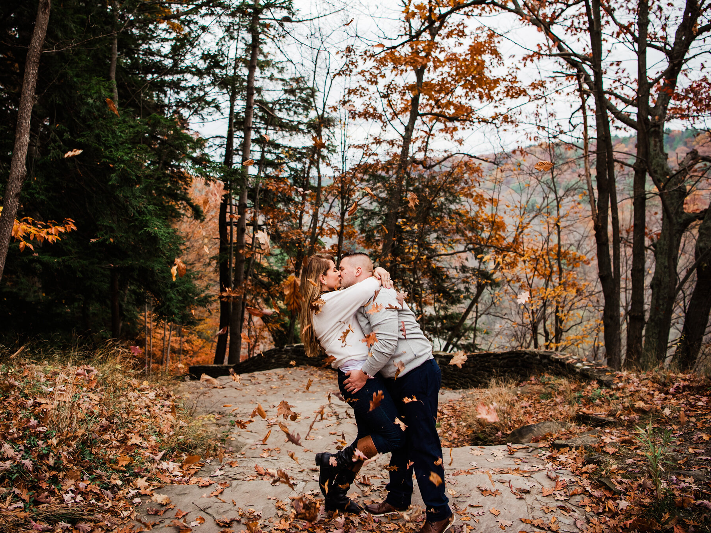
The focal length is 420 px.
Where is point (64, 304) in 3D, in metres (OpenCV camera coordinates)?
(-6.36, 0.82, 9.10)

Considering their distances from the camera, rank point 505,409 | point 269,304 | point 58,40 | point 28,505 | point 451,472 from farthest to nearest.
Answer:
point 269,304 > point 58,40 > point 505,409 > point 451,472 > point 28,505

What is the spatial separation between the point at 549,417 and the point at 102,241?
8.57m

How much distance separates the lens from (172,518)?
2890 millimetres

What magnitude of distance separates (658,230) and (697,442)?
20.1 metres

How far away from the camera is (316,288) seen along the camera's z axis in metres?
2.81

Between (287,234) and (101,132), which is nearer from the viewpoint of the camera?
(101,132)

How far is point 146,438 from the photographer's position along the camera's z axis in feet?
13.2

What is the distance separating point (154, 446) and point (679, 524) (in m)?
4.08

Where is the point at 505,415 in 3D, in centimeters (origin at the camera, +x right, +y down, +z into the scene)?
(186, 185, 524)

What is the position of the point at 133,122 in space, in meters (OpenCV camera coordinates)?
(-4.62, -2.99, 8.69)

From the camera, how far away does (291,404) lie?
6873mm

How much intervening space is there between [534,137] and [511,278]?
4.32 metres

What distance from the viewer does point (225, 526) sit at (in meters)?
2.82

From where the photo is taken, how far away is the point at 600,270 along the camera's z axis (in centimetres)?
762

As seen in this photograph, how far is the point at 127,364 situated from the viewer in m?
6.27

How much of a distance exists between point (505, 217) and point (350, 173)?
19.6 feet

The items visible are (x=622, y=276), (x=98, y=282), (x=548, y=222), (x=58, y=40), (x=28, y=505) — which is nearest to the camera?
(x=28, y=505)

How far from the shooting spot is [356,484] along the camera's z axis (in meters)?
3.62

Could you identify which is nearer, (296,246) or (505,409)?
(505,409)

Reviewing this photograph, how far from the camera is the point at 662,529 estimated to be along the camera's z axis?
8.22 feet

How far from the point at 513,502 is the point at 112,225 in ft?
26.9

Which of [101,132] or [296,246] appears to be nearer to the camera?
[101,132]
